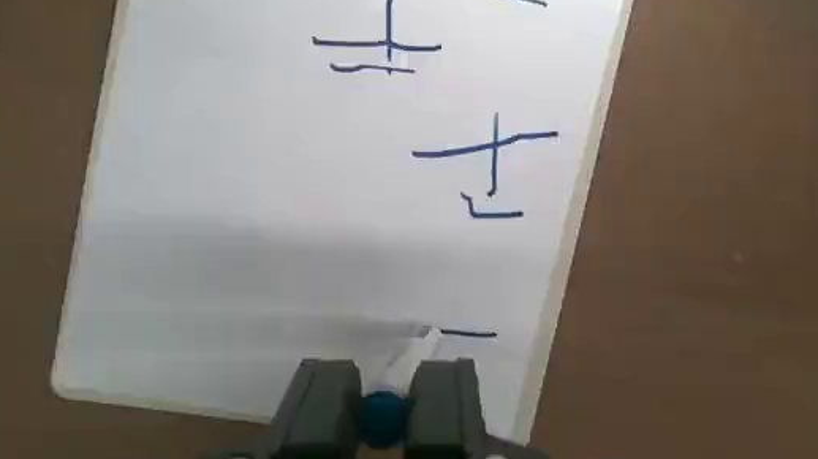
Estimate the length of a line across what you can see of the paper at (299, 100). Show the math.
Real size: about 21.8 cm
Edge pixels: (110, 66), (592, 155)
Size in pixels = sqrt((592 - 110)^2 + (155 - 66)^2) = 490 px
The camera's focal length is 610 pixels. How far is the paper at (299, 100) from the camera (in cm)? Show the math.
Distance = focal length * real size / size in pixels = 610 * 21.8 / 490 = 27.1 cm
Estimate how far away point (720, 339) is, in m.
0.318
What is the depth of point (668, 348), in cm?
31.3
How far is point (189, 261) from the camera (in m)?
0.267
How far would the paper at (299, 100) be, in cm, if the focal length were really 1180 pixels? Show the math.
Distance = focal length * real size / size in pixels = 1180 * 21.8 / 490 = 52.5 cm
